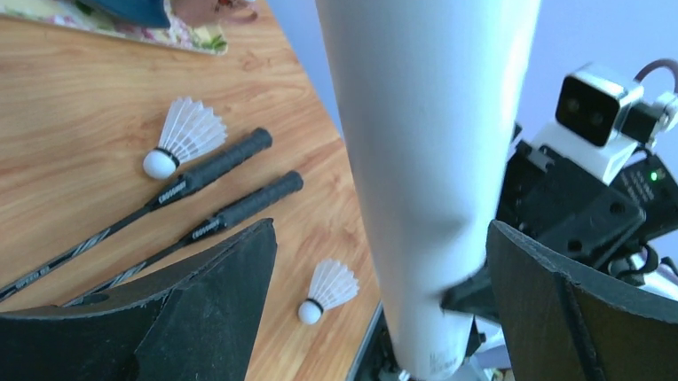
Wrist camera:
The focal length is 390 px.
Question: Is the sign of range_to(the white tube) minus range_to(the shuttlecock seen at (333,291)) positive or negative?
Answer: negative

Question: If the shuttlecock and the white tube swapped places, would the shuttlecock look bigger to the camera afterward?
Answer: yes

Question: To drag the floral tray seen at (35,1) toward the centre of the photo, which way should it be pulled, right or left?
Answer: right

